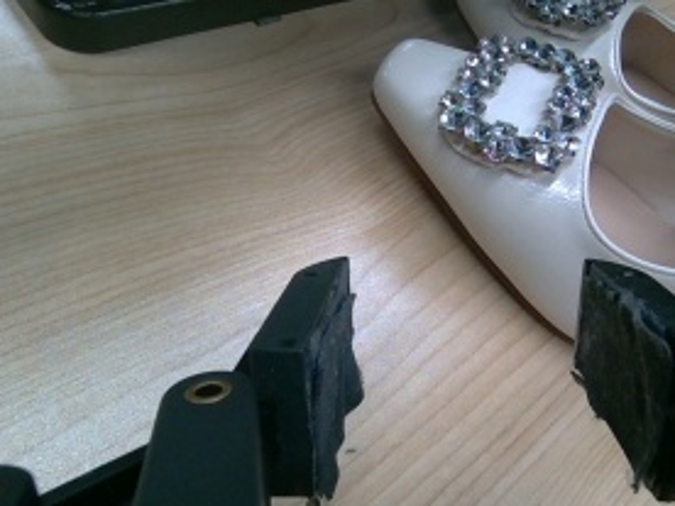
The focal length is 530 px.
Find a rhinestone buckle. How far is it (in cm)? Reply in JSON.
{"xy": [519, 99], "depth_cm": 15.9}
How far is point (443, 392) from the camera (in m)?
0.153
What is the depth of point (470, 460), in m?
0.147
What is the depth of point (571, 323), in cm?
16.7
